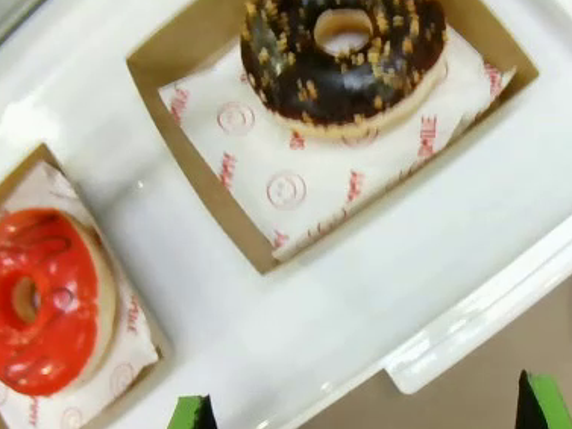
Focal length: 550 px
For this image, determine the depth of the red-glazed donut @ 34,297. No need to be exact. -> 258 mm
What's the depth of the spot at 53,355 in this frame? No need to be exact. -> 239 mm
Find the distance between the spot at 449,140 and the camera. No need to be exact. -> 220 mm
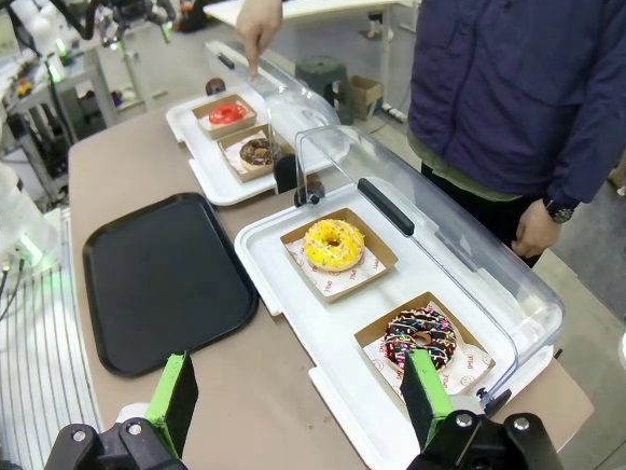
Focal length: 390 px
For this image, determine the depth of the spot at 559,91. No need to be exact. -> 471 mm
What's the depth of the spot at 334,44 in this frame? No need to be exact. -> 2635 mm
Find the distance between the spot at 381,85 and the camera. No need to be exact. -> 2639 mm
